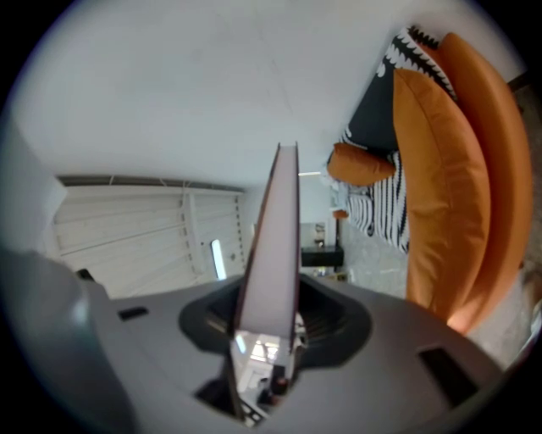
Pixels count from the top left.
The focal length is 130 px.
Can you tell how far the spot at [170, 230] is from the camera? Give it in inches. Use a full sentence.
Looking through the camera, the spot at [170, 230] is about 66.5 inches away.
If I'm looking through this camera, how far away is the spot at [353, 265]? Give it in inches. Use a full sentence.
In this image, the depth of the spot at [353, 265] is roughly 87.0 inches.
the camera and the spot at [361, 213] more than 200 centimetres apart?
No.
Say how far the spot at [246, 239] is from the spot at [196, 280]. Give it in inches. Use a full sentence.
Measured in 3D, the distance from the spot at [246, 239] to the spot at [196, 280] is 81.7 inches.
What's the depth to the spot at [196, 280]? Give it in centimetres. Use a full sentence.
The estimated depth of the spot at [196, 280] from the camera is 204.8 centimetres.
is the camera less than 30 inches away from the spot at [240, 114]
Yes.
